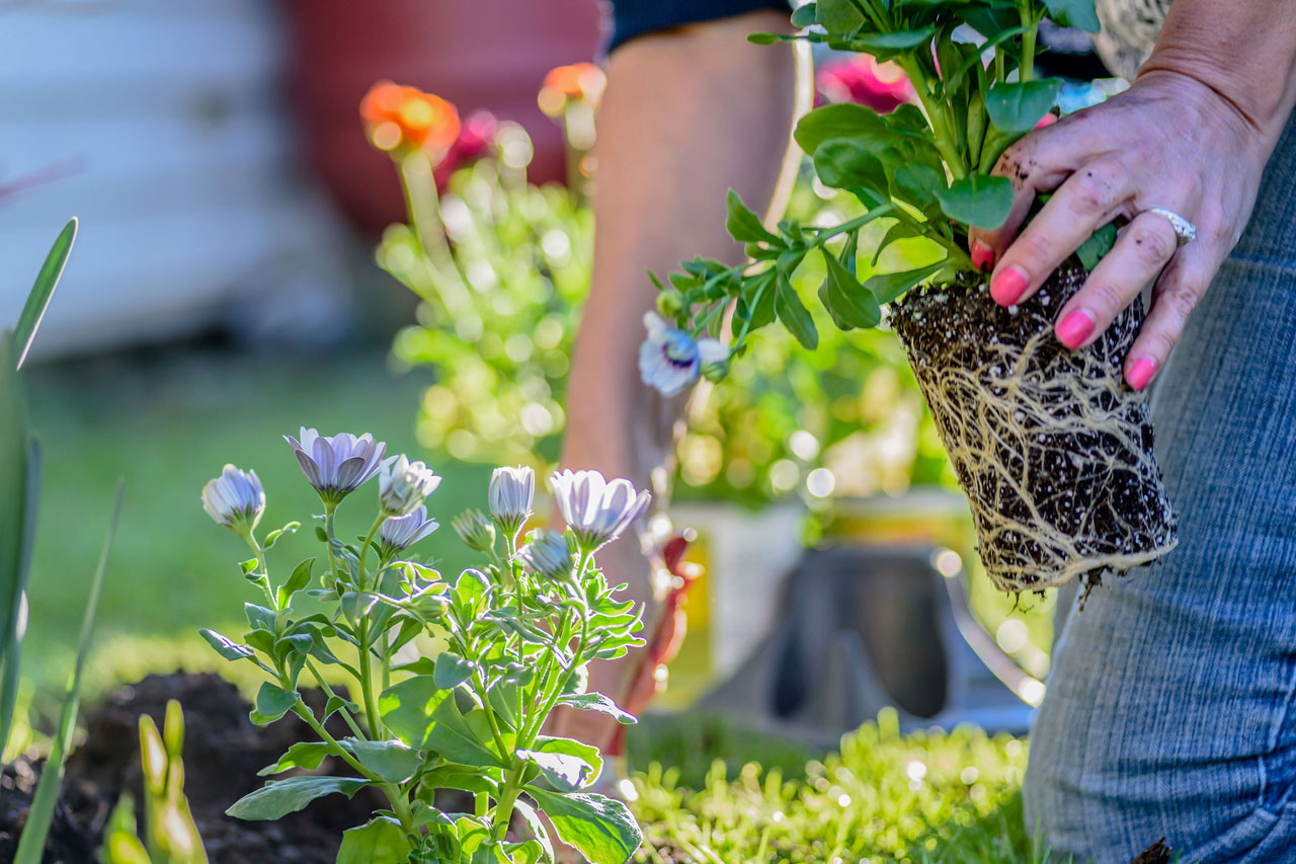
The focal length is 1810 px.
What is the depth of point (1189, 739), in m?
0.834
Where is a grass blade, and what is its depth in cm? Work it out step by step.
Pixel: (65, 719)
Endpoints: (28, 862), (122, 483)
Size in the image = √((122 − 28)² + (862 − 483)²) = 390 px
Physical size ≈ 13.0 cm
Distance = focal length × physical size ÷ size in the image = 1810 × 13.0 ÷ 390 = 60.3 cm
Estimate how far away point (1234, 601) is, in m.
0.829
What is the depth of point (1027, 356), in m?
0.709
